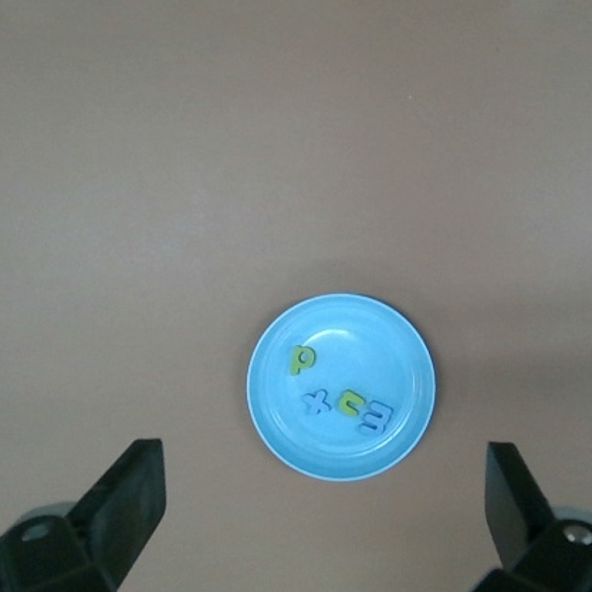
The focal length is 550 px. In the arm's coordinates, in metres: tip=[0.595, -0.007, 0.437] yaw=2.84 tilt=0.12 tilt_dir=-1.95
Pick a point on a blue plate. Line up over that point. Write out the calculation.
Blue plate: at (341, 374)
Going straight down, the gripper lands at: (347, 337)
Error right in the picture ≈ -0.007 m
Error up in the picture ≈ -0.040 m
Picture right, in the arm's axes = (cos(yaw), sin(yaw)) = (cos(2.84), sin(2.84)) = (-0.955, 0.297)
Picture up, in the arm's axes = (-sin(yaw), cos(yaw)) = (-0.297, -0.955)
Move = error right · picture right + error up · picture up = -0.007 · (-0.955, 0.297) + (-0.040) · (-0.297, -0.955) = (0.019, 0.036) m
Target = tip + move = (0.595, -0.007) + (0.019, 0.036) = (0.614, 0.029) m
Length of the move = √(0.019² + 0.036²) = 0.041 m
Lined up to begin with (within 0.02 m)? 0.041 ≥ 0.02, so no
